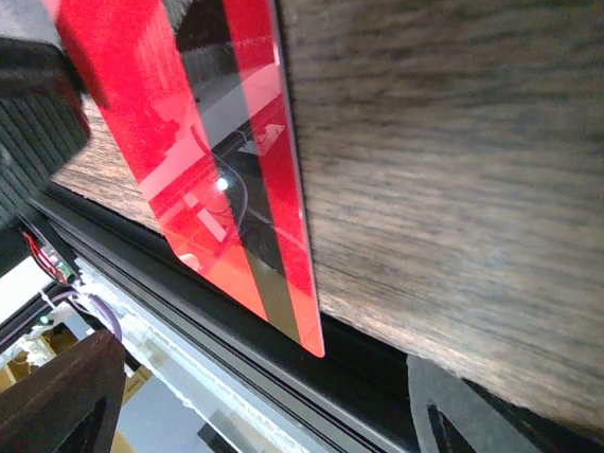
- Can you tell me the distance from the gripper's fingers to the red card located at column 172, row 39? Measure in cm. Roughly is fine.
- roughly 7 centimetres
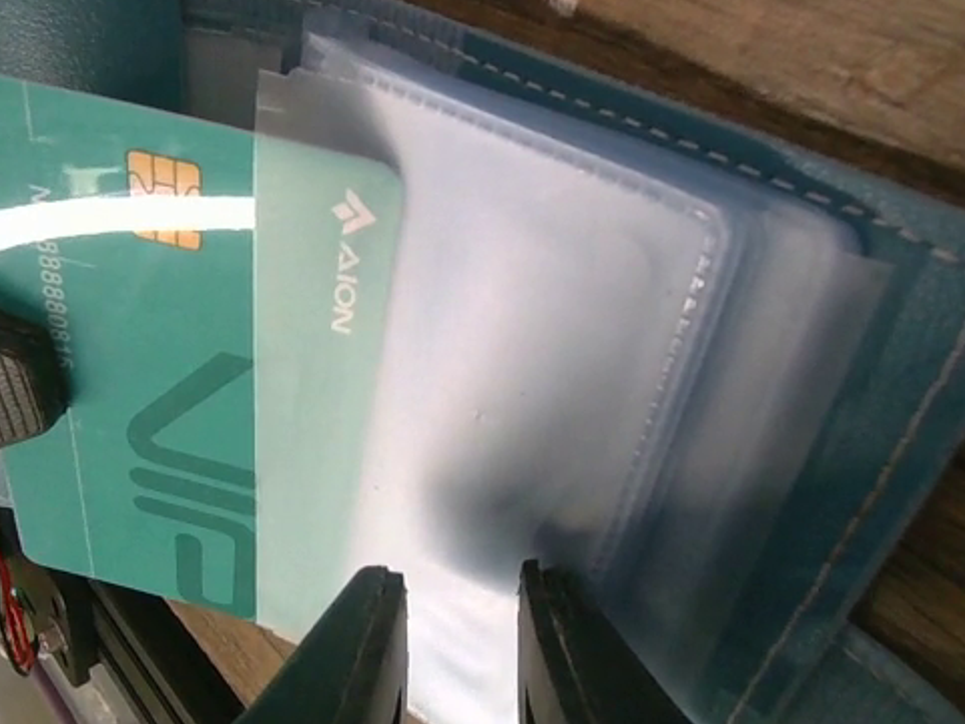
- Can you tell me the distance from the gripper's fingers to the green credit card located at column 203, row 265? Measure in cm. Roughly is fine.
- roughly 5 centimetres
